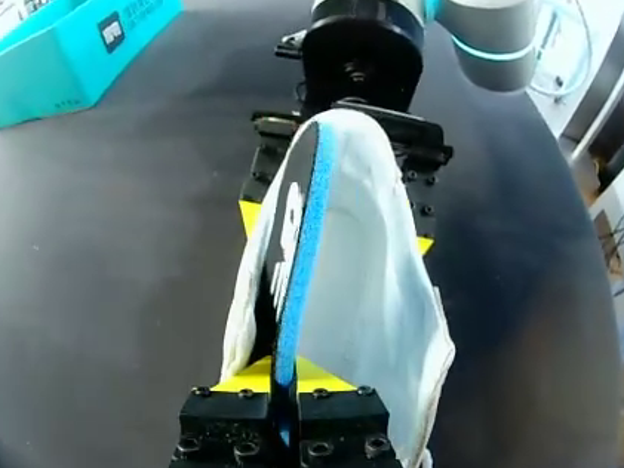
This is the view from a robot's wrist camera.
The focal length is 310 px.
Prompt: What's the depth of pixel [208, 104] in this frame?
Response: Around 320 millimetres.

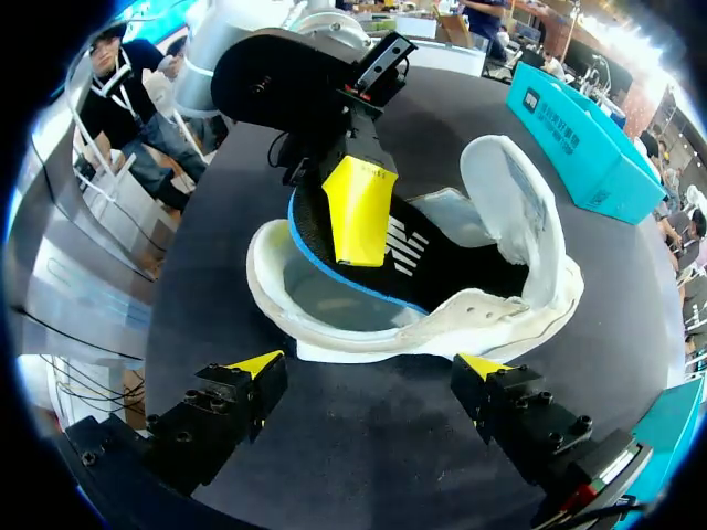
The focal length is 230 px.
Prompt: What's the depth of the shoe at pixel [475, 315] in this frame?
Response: Around 106 millimetres.

